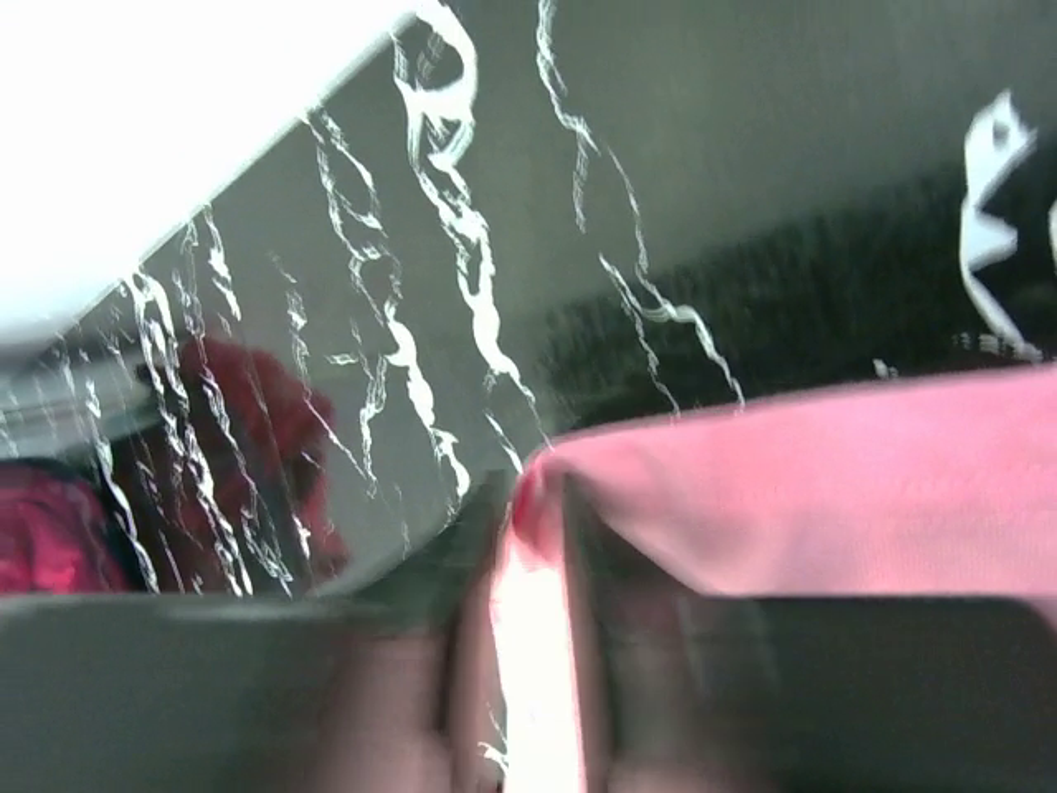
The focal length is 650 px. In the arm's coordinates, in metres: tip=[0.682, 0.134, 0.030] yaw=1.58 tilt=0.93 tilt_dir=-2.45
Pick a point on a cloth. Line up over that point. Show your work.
Cloth: pixel (889, 488)
Going straight down, the gripper lands at: (527, 487)
Gap right in the image ≈ 0.073 m
Gap up in the image ≈ 0.014 m
Image right, in the arm's axes = (cos(yaw), sin(yaw)) = (cos(1.58), sin(1.58)) = (-0.009, 1.000)
Image up, in the arm's axes = (-sin(yaw), cos(yaw)) = (-1.000, -0.009)
Move = gap right * image right + gap up * image up = 0.073 * (-0.009, 1.000) + 0.014 * (-1.000, -0.009) = (-0.015, 0.073) m
New position = tip + move = (0.682, 0.134) + (-0.015, 0.073) = (0.667, 0.207) m
Length of the move = sqrt((-0.015)^2 + 0.073^2) = 0.075 m
Lined up to begin with (within 0.02 m)? 0.075 >= 0.02, so no
